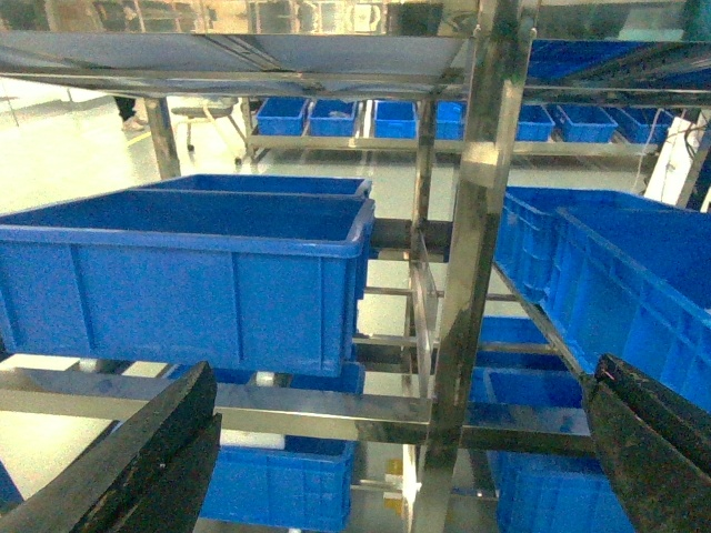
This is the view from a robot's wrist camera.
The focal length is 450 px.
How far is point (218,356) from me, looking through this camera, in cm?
54.3
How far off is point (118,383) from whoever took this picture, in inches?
21.1
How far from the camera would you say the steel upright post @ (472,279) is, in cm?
39.9
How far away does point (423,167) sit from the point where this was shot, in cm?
110.3
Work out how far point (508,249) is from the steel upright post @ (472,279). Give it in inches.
24.0
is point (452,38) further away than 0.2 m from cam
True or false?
true
